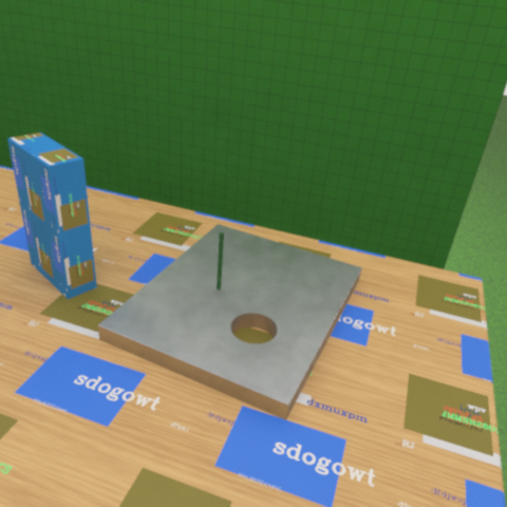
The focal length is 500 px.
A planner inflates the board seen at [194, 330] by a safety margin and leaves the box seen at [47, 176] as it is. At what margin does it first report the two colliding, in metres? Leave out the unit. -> 0.050
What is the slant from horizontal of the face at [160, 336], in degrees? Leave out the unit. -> 0
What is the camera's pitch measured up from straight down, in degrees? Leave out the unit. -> 58
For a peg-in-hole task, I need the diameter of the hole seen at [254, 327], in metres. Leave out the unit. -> 0.040
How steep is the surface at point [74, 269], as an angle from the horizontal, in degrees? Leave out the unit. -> 90
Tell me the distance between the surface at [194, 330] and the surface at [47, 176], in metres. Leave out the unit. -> 0.173
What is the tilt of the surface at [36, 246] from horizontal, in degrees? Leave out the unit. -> 90
